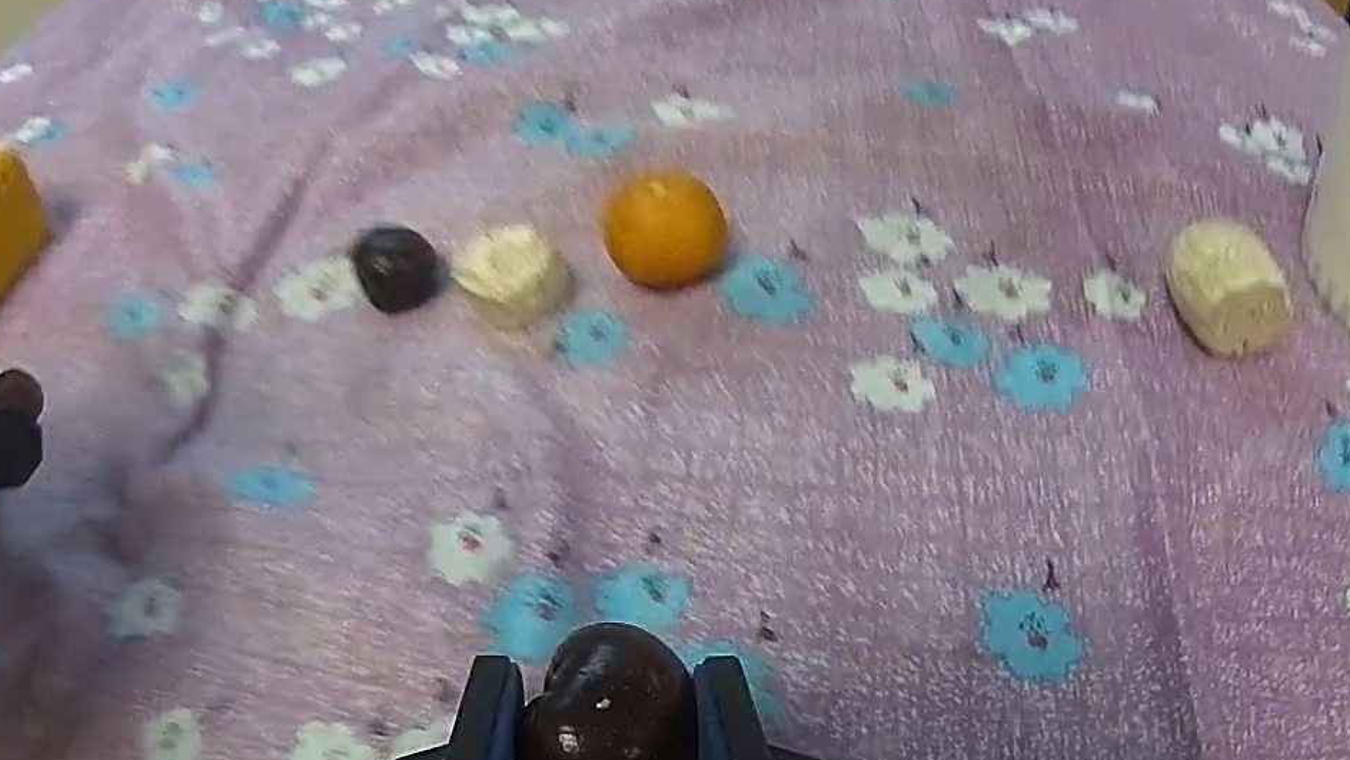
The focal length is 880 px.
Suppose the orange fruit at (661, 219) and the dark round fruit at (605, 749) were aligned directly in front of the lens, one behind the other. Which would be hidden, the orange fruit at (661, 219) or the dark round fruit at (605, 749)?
the orange fruit
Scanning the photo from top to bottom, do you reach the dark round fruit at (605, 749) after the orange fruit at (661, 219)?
yes
